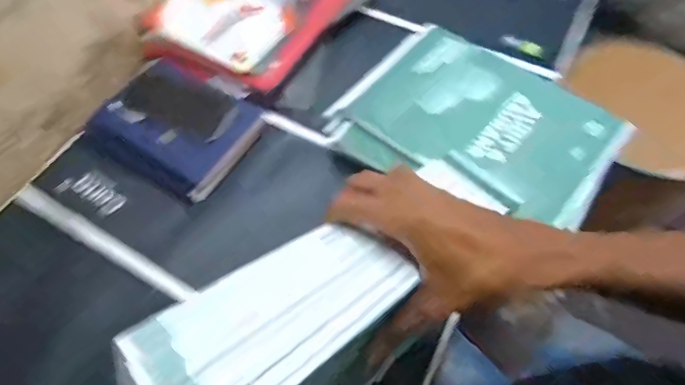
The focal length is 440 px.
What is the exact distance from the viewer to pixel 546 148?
1.893ft

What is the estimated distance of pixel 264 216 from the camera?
59.4 centimetres

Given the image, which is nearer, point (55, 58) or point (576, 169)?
point (576, 169)

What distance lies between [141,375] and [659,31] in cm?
143.0

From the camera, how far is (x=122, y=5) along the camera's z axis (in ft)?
2.19

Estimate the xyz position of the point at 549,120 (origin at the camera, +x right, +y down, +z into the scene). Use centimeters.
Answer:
(27.3, -9.6, 59.2)

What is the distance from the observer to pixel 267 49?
732mm

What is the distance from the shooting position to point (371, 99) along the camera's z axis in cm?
62.7

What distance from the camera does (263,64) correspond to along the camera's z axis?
0.74 m

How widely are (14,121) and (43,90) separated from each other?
59mm

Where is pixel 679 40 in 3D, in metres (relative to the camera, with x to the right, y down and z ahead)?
(0.873, -0.395, 1.166)

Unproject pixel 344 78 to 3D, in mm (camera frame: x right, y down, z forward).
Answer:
(4, -215, 826)

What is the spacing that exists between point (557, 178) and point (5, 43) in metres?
0.74

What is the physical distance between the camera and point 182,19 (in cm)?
71.8

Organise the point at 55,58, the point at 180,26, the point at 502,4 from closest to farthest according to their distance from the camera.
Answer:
1. the point at 55,58
2. the point at 180,26
3. the point at 502,4

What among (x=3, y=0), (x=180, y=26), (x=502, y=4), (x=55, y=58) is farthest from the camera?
(x=502, y=4)

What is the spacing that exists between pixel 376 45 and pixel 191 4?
32.8 cm

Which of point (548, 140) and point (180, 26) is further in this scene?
point (180, 26)

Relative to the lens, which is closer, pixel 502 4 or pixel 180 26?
pixel 180 26

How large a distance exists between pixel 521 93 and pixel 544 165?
0.354 feet

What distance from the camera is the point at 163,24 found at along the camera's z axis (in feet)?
2.32

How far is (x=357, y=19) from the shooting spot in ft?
2.58

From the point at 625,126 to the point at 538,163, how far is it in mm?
127
